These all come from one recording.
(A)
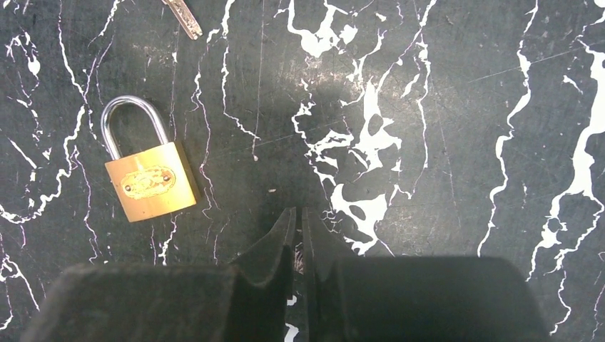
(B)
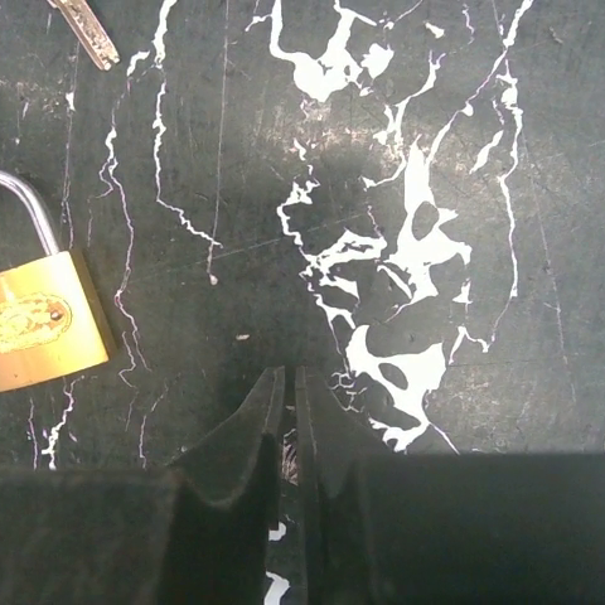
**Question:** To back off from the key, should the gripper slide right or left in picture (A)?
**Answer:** right

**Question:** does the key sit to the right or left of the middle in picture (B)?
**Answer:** left

